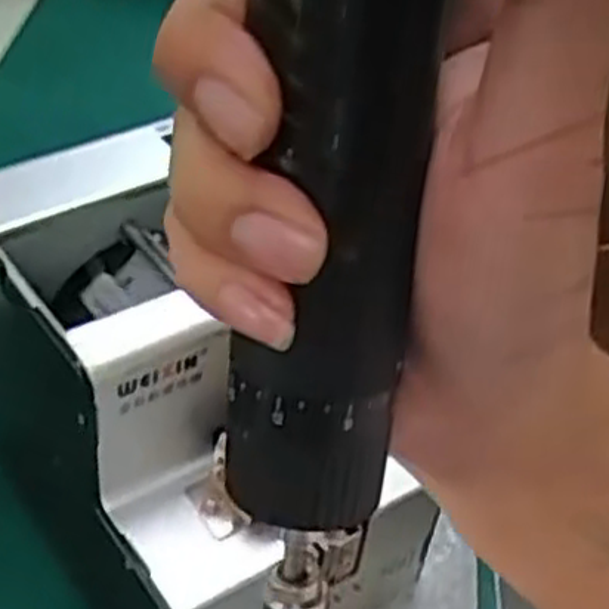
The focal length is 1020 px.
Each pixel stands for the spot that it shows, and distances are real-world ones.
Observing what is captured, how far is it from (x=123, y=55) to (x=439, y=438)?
75.4 centimetres

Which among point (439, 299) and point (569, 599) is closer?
point (439, 299)

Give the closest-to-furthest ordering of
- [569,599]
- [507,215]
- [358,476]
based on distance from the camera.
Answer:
[507,215] < [358,476] < [569,599]

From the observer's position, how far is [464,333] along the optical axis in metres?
0.194

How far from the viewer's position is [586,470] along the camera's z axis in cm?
23.3

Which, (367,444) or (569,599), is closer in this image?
(367,444)

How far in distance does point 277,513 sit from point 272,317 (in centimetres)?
4.5

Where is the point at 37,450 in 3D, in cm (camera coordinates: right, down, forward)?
(-11.9, 6.5, 44.9)

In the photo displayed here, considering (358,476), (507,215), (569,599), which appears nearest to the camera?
(507,215)

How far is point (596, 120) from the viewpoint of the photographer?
17.7 cm

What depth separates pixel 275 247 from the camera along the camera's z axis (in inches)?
6.88

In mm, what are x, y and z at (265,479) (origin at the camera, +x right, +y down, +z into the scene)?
(-8, 34, 201)

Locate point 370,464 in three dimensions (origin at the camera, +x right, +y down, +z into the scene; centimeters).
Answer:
(1.2, 3.1, 19.9)

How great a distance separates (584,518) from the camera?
24.9 centimetres

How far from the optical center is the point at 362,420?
194 mm

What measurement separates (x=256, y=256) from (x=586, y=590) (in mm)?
155

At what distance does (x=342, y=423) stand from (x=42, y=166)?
0.822ft

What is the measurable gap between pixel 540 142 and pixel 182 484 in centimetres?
22.9

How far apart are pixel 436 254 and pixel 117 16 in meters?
0.801

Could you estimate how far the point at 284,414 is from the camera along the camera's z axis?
194 mm

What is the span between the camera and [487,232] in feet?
0.592

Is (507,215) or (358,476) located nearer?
(507,215)

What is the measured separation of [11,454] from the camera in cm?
45.6
